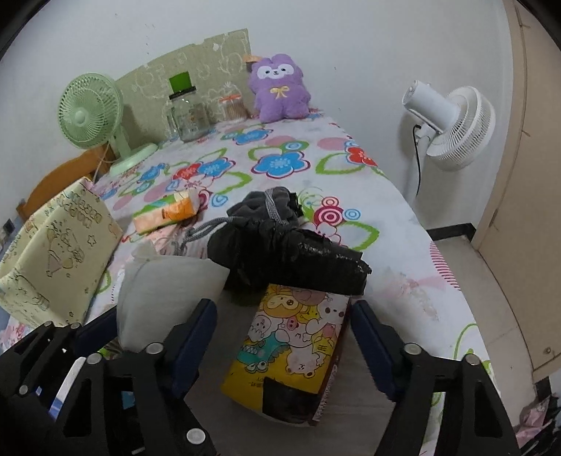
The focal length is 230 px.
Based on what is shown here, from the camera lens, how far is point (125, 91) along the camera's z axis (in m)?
0.507

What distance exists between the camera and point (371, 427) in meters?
0.075

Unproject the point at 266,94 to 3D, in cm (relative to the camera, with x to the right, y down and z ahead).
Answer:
(-3.4, -31.9, 47.2)

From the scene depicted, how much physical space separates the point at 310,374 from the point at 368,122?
74.5 centimetres

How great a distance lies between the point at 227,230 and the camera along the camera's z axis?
142mm

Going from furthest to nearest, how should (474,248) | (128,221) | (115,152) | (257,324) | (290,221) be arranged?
(474,248) → (115,152) → (128,221) → (290,221) → (257,324)

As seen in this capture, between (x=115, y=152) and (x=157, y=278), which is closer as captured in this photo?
(x=157, y=278)

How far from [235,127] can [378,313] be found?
1.752ft

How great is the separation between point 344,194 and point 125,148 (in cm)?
64.1

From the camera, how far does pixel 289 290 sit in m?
0.123

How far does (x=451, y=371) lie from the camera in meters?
0.053

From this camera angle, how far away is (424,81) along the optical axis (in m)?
0.525

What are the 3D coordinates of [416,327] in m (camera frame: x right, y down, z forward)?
(0.086, 0.061, 0.112)

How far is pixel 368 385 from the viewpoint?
0.095 metres

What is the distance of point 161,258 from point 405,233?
0.189 m

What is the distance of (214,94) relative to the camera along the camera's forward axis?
1.879 feet

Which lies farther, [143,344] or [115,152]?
[115,152]

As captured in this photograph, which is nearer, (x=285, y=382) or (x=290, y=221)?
(x=285, y=382)

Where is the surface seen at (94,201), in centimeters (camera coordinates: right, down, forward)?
(-22.0, -3.7, 20.0)

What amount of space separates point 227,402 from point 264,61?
0.675 metres

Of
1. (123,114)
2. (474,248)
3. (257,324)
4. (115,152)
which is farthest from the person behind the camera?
(474,248)

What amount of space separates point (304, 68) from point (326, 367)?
695mm

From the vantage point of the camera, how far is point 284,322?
109 mm
